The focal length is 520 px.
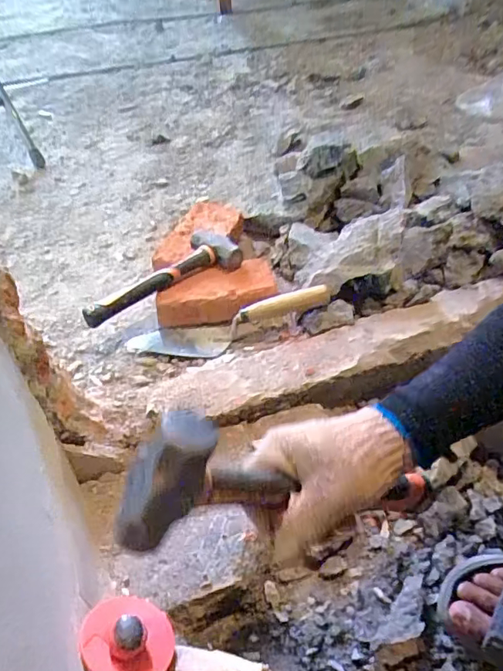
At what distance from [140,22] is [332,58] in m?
0.970

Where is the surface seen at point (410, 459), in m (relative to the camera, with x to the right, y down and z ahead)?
(0.116, 0.092, 0.379)

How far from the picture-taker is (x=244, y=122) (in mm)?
1509

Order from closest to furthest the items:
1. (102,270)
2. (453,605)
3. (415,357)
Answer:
(453,605)
(415,357)
(102,270)

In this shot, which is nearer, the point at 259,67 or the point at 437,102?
the point at 437,102

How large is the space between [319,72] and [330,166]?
849 millimetres

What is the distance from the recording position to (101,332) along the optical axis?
0.875 m

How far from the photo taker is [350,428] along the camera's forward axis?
0.389m

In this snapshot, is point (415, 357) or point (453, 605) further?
point (415, 357)

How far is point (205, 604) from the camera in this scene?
551 mm

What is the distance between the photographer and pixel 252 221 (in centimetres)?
105.3

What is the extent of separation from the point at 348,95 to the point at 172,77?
2.001 feet

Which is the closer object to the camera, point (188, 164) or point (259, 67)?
point (188, 164)

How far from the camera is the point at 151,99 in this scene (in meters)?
1.684

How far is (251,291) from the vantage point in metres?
0.856

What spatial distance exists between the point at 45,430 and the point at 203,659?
0.889 ft

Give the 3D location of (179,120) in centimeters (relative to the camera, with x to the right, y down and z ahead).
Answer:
(-21.3, -62.2, 155.4)

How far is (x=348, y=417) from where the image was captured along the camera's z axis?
16.03 inches

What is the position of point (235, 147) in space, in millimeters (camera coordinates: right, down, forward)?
(-44, -487, 1399)

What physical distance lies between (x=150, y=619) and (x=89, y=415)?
0.298m

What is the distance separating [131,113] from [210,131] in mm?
310

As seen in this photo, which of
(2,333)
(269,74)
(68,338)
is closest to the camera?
(2,333)

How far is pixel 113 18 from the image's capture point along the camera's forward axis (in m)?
2.433
